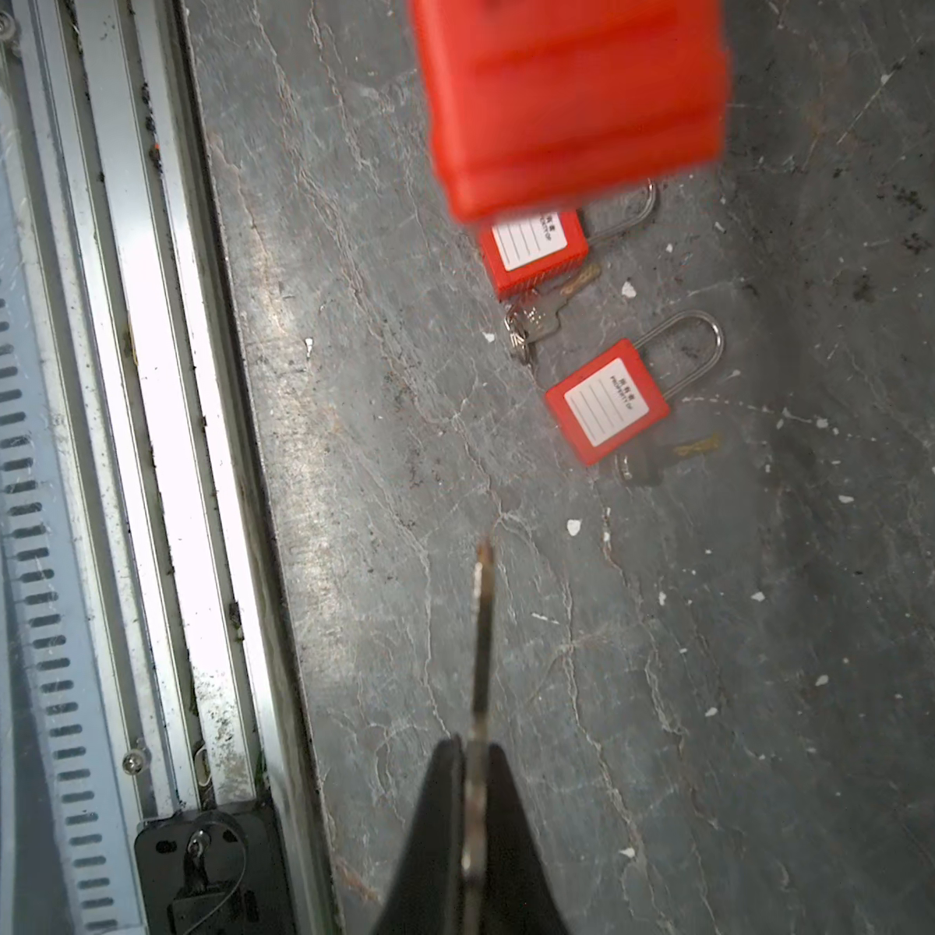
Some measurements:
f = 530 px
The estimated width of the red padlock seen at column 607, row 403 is 4 centimetres.
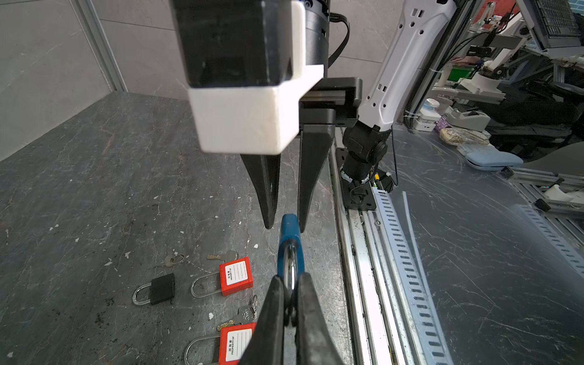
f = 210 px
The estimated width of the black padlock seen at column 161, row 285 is 3 centimetres.
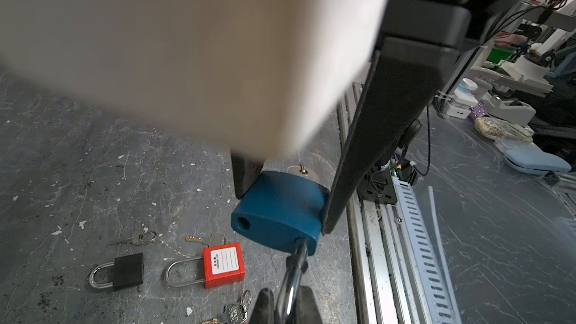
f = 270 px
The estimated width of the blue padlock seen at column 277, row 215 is 4 centimetres.
